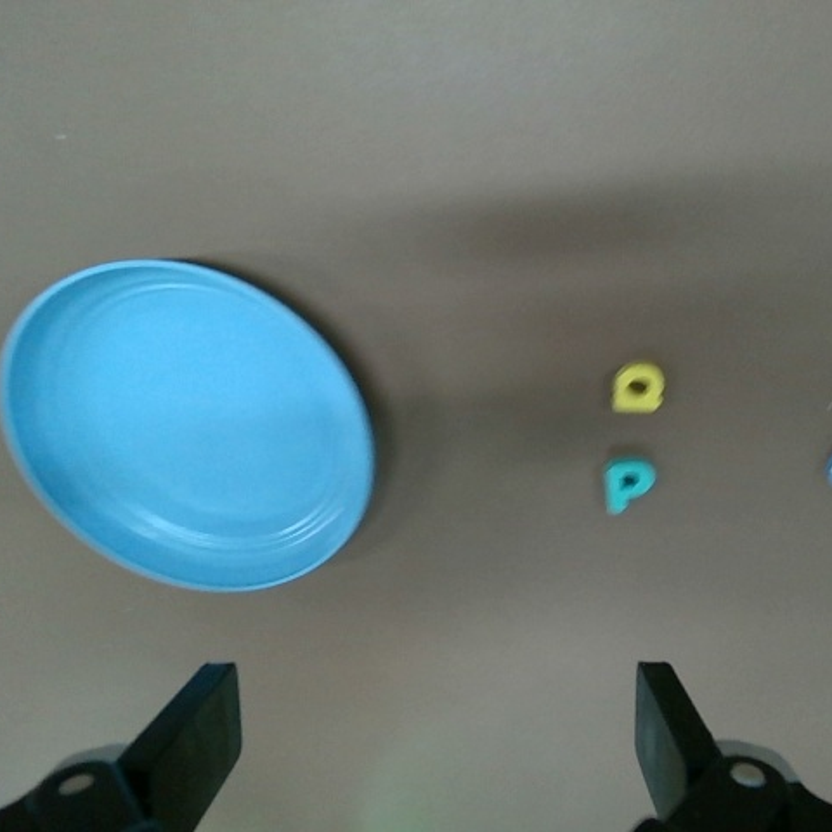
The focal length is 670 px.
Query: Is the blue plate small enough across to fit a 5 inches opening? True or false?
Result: false
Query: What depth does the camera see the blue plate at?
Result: Maybe 14.7 inches.
